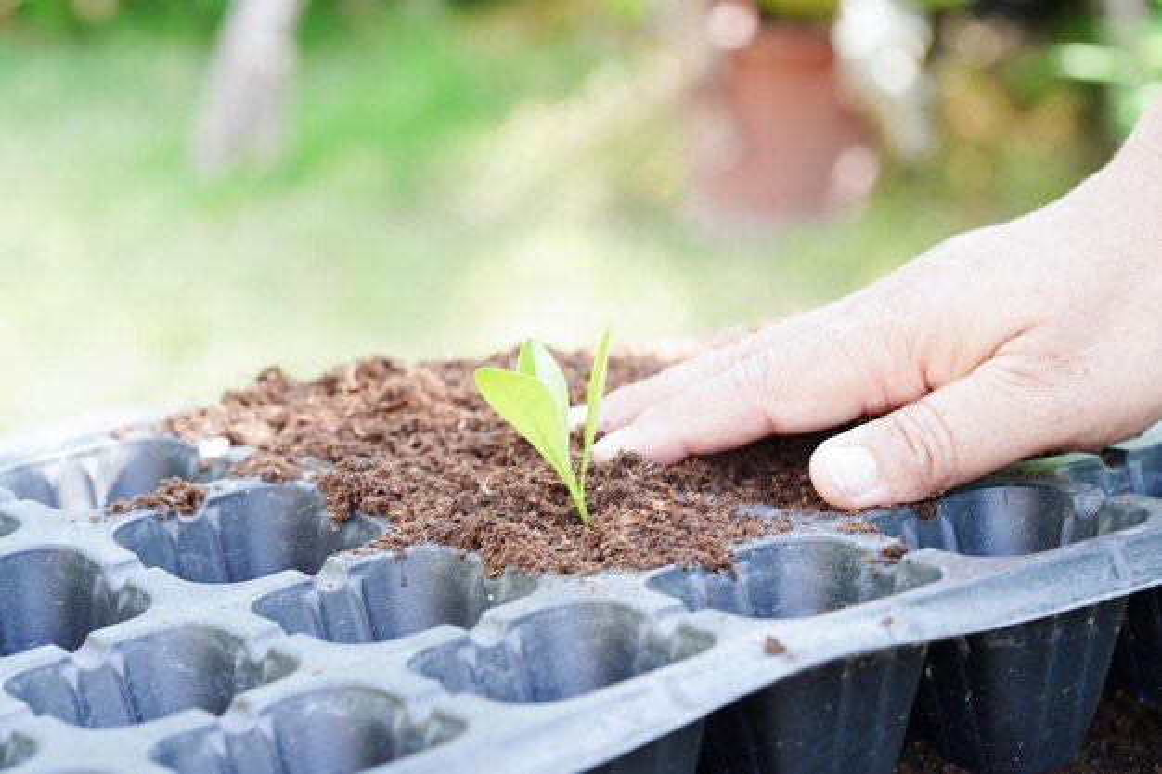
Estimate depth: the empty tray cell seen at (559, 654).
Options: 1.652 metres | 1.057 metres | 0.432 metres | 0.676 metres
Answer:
0.432 metres
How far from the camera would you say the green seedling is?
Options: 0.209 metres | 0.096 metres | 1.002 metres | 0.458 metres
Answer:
0.458 metres
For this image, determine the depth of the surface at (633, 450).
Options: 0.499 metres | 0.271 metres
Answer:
0.499 metres
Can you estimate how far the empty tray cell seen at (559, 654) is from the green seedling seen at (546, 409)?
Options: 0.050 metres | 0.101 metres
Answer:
0.050 metres
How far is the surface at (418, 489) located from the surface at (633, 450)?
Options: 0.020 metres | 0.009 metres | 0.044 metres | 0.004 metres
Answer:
0.044 metres
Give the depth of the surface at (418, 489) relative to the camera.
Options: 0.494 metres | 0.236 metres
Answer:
0.494 metres
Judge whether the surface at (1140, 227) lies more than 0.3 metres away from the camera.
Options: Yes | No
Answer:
Yes
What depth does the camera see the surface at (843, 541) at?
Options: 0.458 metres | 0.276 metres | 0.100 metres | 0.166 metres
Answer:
0.458 metres
